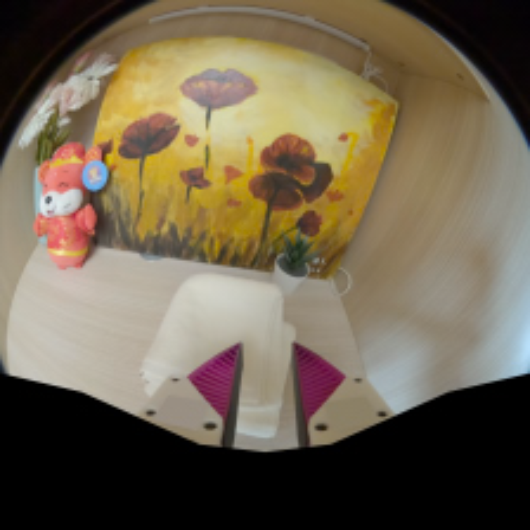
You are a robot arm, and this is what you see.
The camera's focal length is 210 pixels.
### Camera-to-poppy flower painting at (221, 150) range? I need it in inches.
9.9 inches.

